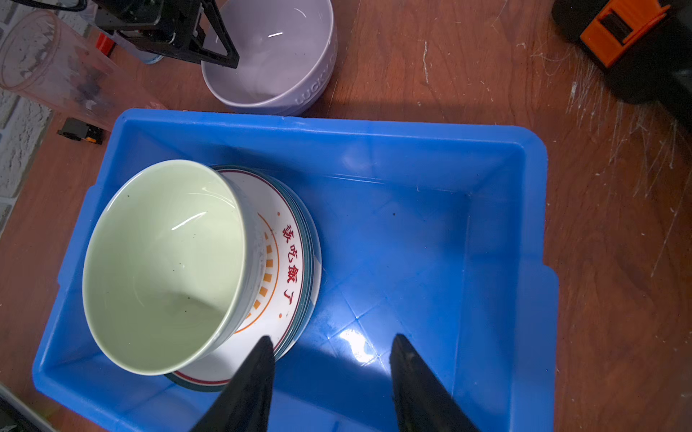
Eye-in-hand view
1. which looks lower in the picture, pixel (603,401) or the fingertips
pixel (603,401)
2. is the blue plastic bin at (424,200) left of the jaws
no
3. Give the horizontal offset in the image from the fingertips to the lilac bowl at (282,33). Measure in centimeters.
left: 6.0
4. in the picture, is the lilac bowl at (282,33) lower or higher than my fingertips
higher
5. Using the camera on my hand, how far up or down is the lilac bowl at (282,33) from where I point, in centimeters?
up: 13.8
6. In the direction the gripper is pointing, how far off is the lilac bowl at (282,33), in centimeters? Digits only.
31.8
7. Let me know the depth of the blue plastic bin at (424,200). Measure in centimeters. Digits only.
24.5
